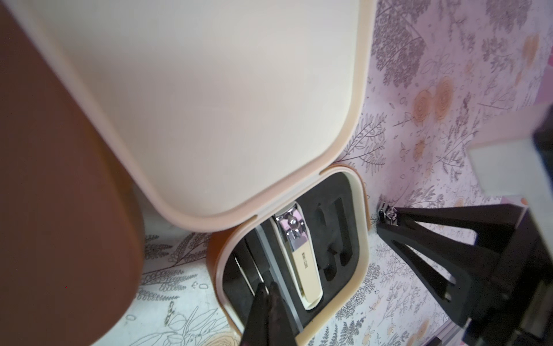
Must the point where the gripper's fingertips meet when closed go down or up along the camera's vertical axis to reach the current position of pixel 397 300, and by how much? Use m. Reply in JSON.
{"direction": "down", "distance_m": 0.091}

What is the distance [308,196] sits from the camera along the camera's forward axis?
0.127 metres

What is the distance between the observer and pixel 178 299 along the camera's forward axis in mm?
100

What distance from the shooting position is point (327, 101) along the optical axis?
121 millimetres

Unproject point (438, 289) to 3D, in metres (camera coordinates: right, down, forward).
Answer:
(0.130, 0.079, 0.148)

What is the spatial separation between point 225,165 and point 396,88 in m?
0.145

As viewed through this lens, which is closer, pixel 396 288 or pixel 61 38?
pixel 61 38

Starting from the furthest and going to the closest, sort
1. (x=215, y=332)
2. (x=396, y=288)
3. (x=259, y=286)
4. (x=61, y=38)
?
(x=396, y=288), (x=215, y=332), (x=259, y=286), (x=61, y=38)

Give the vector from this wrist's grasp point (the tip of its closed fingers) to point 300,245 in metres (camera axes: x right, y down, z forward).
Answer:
(0.019, -0.011, 0.028)

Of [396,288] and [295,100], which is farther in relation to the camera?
[396,288]

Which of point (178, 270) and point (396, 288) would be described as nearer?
point (178, 270)

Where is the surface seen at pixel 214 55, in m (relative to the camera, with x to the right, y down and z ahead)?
(-0.020, -0.041, 0.068)

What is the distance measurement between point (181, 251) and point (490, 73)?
355 millimetres

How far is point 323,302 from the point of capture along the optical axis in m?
0.148

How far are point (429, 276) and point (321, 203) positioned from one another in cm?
10.5

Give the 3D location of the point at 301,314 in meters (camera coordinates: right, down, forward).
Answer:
(0.023, 0.090, 0.137)

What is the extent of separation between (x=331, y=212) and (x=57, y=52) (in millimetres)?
154

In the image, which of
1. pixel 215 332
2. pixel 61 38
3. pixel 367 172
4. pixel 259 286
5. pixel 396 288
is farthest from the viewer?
pixel 396 288

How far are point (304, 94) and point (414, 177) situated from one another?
0.158m

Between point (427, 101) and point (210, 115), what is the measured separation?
0.195m

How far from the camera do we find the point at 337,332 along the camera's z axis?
7.22 inches

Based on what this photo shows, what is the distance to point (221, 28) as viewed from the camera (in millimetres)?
68

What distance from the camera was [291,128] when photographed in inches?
3.81

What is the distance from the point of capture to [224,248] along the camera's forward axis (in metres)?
0.100

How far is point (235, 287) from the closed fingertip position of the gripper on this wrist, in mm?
26

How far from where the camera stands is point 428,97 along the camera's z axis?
17.2cm

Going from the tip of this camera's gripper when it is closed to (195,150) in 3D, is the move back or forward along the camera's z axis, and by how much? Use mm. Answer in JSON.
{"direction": "back", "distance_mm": 20}
